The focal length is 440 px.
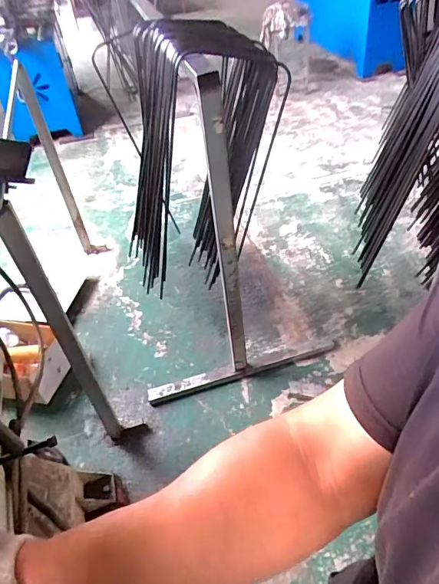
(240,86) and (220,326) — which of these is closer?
(240,86)

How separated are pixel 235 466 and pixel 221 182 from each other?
3.701 ft

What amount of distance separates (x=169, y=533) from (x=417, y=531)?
0.657 feet

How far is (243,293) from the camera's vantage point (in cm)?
220.4

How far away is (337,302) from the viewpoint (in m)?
2.161

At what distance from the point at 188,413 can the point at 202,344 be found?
388 mm

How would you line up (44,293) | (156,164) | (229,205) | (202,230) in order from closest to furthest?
(44,293)
(229,205)
(156,164)
(202,230)

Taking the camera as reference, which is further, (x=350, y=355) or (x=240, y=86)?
(x=350, y=355)

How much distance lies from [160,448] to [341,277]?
123.1 cm

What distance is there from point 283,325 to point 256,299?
203mm

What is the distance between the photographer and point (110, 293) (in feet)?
7.956

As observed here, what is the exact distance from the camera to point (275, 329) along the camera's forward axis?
6.808 ft

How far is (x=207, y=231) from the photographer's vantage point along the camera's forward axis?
205.1 centimetres

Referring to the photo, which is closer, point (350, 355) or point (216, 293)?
point (350, 355)

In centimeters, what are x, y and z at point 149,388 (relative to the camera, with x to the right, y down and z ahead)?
(-29.8, 40.9, 187.4)

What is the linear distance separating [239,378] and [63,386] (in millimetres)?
766

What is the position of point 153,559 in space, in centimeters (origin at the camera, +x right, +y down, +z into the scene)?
(-5.1, 20.4, 33.7)

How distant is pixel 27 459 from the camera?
1.305 metres

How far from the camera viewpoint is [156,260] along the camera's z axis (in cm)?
221.7

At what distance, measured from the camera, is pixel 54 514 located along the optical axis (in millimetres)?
1239

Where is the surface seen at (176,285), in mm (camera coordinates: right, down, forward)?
(-236, -36, 2401)

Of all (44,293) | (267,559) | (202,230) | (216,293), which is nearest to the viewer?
(267,559)

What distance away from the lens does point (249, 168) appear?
142.3cm
